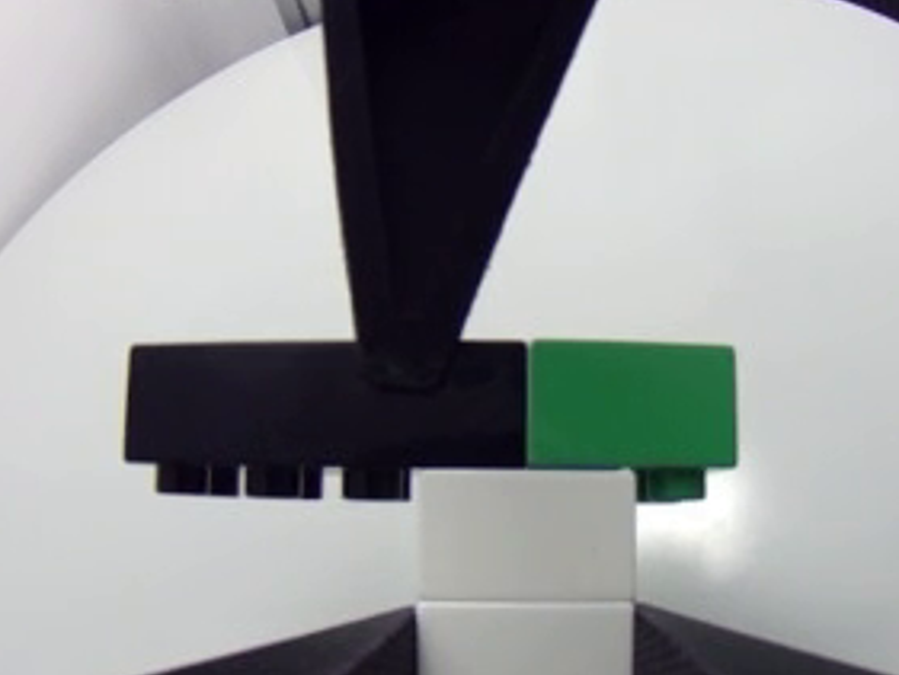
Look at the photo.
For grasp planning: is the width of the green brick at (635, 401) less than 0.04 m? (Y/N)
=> Y
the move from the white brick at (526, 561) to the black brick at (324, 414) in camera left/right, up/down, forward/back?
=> left by 0.03 m, up by 0.02 m, forward by 0.00 m
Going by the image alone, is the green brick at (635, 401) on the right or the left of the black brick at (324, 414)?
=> right
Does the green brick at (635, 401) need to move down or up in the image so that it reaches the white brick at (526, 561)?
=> down
